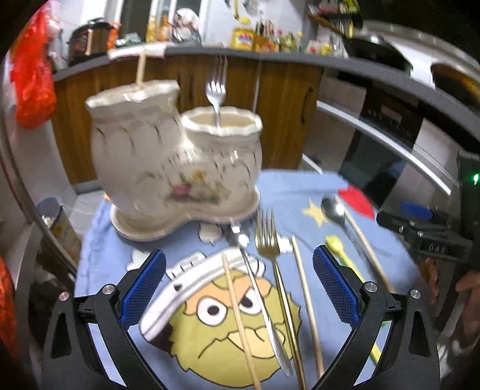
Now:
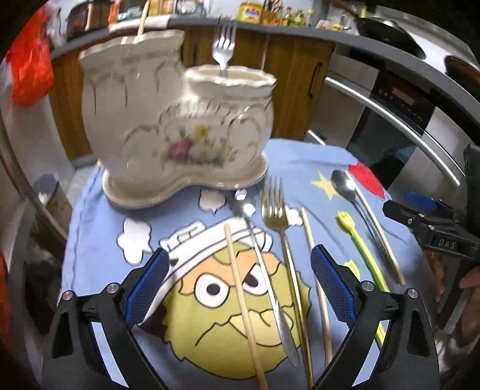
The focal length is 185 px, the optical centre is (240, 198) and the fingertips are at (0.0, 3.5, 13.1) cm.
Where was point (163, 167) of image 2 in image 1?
[166, 206]
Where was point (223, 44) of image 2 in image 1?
[215, 87]
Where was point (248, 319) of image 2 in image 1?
[244, 335]
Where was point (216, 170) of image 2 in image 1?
[212, 207]
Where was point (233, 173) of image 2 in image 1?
[228, 209]
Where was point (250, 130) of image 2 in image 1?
[242, 172]
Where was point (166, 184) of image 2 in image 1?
[169, 220]
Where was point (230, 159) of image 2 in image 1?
[225, 197]
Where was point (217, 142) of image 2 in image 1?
[213, 184]
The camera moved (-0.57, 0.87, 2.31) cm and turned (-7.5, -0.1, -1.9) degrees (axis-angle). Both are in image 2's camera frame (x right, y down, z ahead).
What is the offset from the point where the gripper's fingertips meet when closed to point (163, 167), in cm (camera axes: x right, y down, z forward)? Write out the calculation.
Same point in image 1: (166, 206)
Lens distortion: too large to triangulate
Estimated depth ≈ 14.1 cm
Right of the camera ≈ -6.4 cm
Down from the camera ≈ -2.6 cm
Offset = (right, down, depth) - fingertips = (-6.4, -2.6, 14.1) - (0.0, 3.5, 13.1) = (-6.4, -6.1, 1.0) cm
Between the fingers? no
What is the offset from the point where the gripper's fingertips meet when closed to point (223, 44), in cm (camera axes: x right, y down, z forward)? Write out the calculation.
Same point in image 1: (215, 87)
Lens distortion: too large to triangulate
Estimated depth ≈ 14.2 cm
Right of the camera ≈ -1.7 cm
Down from the camera ≈ -16.0 cm
Offset = (right, down, depth) - fingertips = (-1.7, -16.0, 14.2) - (0.0, 3.5, 13.1) = (-1.7, -19.5, 1.1) cm
Between the fingers? no
